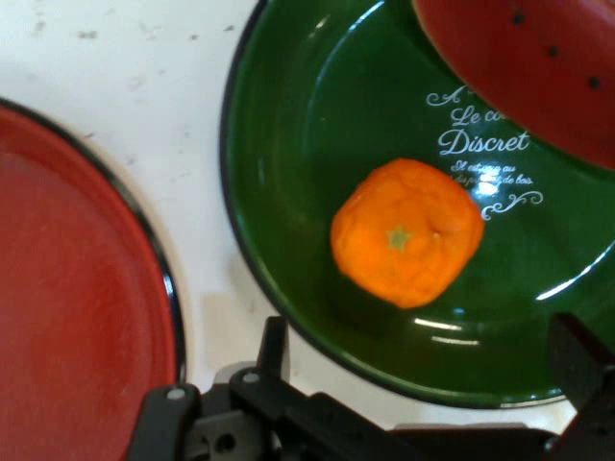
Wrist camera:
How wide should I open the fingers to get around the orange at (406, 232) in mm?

53 millimeters.

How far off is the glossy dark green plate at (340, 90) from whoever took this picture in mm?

271 millimeters.

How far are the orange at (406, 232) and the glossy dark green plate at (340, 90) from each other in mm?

81 millimeters.

